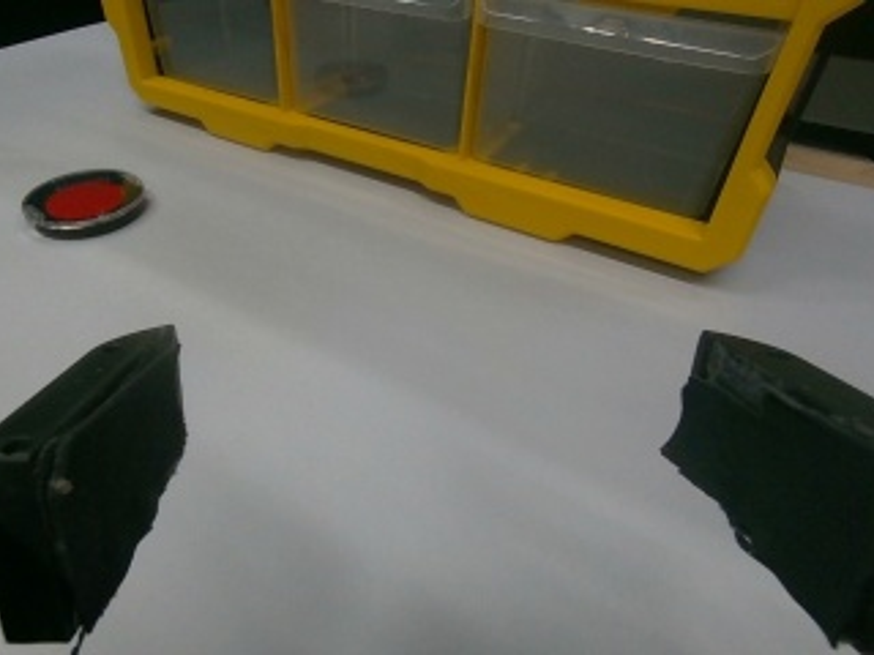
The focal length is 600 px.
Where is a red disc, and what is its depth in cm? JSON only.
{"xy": [88, 197], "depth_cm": 31.5}
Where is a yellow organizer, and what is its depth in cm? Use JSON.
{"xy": [583, 115], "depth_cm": 26.6}
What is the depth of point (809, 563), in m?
0.070
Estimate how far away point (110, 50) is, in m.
0.539
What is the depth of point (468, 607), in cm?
16.0
